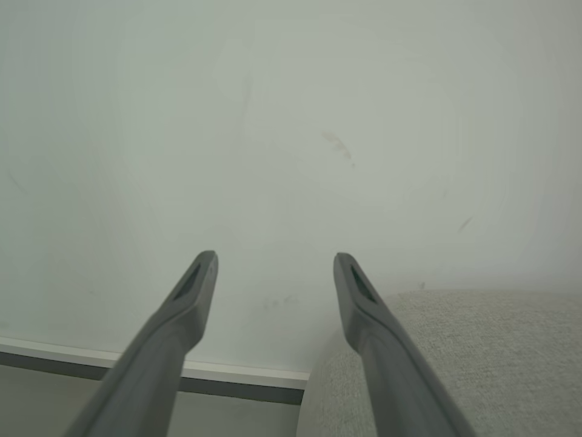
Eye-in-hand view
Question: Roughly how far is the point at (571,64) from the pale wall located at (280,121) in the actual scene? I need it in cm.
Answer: 27.7 centimeters

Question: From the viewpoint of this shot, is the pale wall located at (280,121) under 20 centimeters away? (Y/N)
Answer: N

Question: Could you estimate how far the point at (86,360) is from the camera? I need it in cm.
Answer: 46.7 centimeters

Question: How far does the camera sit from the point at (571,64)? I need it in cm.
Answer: 28.4 centimeters

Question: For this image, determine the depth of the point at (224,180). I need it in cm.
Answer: 34.9 centimeters

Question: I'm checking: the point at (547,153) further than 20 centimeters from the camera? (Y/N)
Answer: Y

